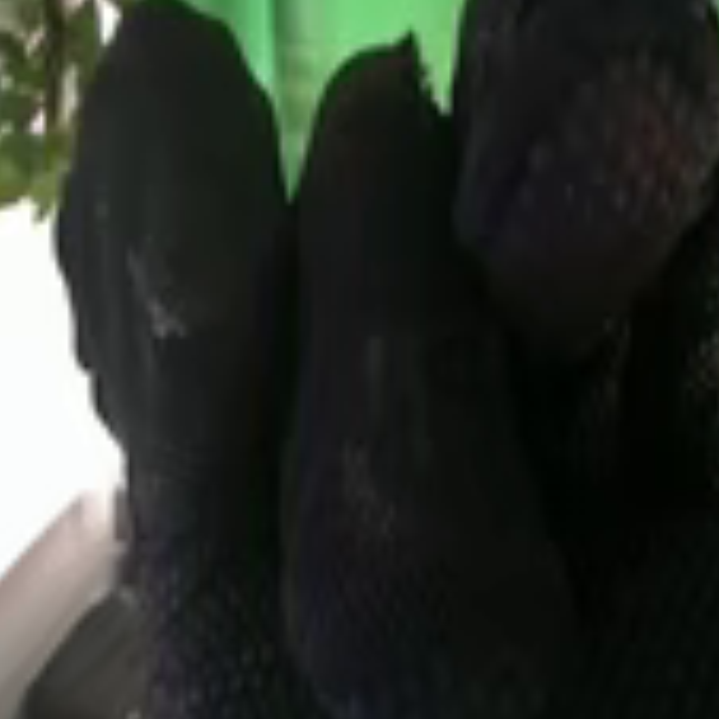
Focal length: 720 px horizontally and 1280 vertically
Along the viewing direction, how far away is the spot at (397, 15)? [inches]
I'd estimate 48.4 in.
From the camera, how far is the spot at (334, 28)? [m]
1.276 m from the camera.
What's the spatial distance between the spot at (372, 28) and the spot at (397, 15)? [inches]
Estimated: 1.9 in.
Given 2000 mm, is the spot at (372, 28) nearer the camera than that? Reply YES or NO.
YES
